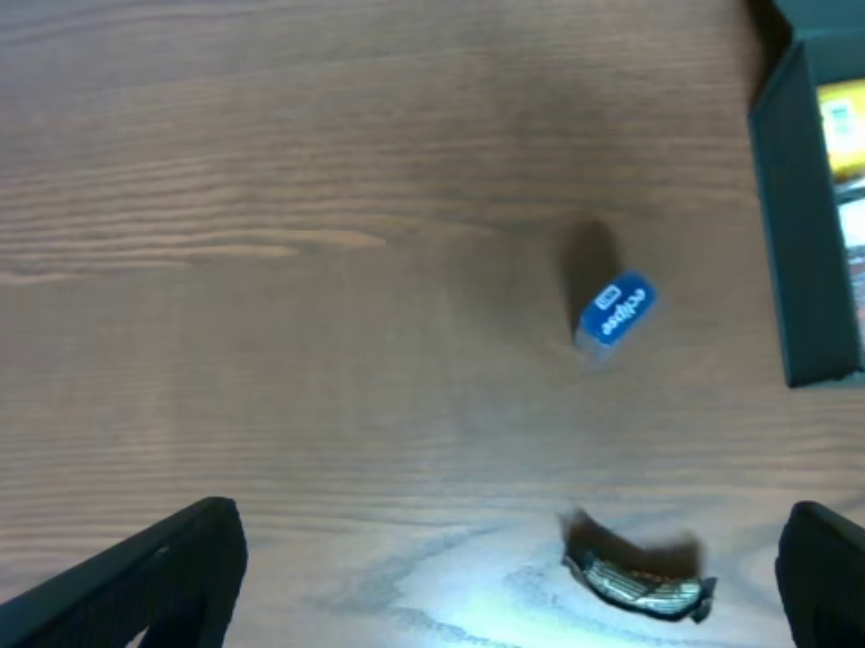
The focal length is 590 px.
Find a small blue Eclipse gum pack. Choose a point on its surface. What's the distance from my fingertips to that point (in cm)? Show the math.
Where the fingertips would meet: at (499, 531), depth ≈ 9.5 cm
Small blue Eclipse gum pack: at (615, 312), depth ≈ 28.6 cm
Ahead = object depth - fingertip depth = 28.6 - 9.5 = 19.1 cm
Right of the fingertips ≈ 5.5 cm
Down from the fingertips ≈ -4.0 cm
Total distance = √(ahead² + right² + down²) = √(19.1² + 5.5² + (-4.0)²) = 20.3 cm
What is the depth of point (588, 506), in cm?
34.4
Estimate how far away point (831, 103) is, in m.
0.320
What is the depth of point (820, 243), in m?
0.305
